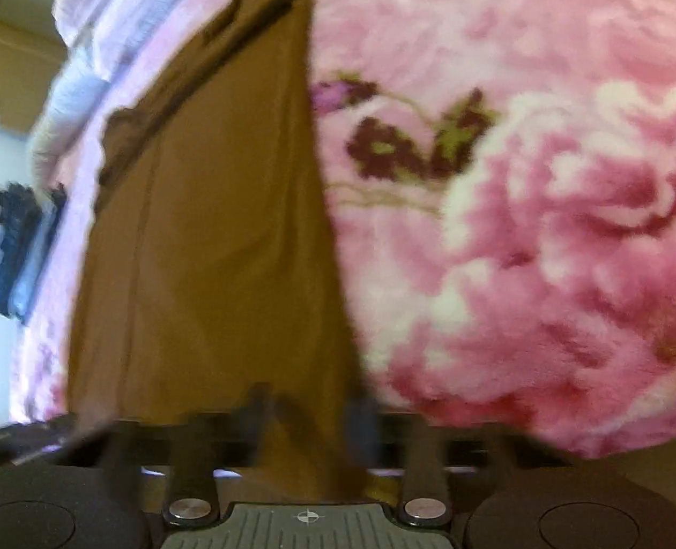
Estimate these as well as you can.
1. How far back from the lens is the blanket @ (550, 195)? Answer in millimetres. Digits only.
118
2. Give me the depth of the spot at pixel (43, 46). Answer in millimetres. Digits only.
1751
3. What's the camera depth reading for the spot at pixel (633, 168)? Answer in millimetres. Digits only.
98
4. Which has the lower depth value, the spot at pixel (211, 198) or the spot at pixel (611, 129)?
spot at pixel (611, 129)
